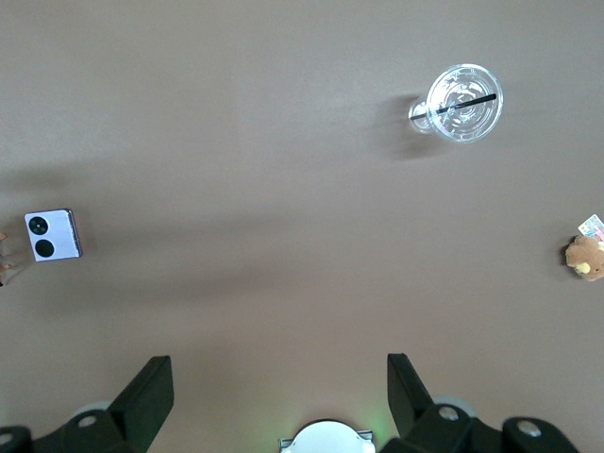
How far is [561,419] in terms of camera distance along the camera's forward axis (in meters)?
0.717

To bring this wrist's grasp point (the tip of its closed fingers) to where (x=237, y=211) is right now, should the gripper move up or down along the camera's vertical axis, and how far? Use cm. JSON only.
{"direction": "up", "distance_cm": 8.7}

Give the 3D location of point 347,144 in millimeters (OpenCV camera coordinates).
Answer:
(72, -138, 605)

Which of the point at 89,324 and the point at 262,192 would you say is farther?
the point at 89,324

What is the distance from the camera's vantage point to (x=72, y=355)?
678 mm

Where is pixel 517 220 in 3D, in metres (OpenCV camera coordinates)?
(0.373, -0.013, 0.633)

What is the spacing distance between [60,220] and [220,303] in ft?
0.992

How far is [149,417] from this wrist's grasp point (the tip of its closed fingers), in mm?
57

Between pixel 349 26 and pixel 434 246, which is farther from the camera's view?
pixel 434 246

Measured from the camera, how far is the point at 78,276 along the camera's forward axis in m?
0.647

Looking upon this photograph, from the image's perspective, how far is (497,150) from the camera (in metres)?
0.609

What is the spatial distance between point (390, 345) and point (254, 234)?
12.86 inches

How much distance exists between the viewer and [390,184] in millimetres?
619

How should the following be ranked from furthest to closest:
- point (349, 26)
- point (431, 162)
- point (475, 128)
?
point (431, 162), point (349, 26), point (475, 128)

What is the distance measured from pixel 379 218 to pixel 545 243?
30.0 centimetres

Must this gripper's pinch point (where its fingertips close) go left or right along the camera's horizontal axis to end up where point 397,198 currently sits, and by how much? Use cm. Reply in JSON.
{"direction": "right", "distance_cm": 17.1}

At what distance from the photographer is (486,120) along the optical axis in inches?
18.00

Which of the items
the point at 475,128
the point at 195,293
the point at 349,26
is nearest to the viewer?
the point at 475,128

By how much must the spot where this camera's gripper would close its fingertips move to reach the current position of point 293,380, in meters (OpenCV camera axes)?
(-0.011, 0.231, 0.529)

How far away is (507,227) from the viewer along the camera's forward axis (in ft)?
2.086

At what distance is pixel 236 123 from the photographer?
1.957ft

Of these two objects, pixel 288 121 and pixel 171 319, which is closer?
pixel 288 121

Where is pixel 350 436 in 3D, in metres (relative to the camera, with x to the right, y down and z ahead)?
(0.089, 0.402, 0.699)

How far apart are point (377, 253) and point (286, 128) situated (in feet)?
0.866

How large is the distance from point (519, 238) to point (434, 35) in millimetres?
373

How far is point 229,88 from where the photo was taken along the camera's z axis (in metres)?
0.585

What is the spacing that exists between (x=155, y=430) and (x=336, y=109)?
54.5 centimetres
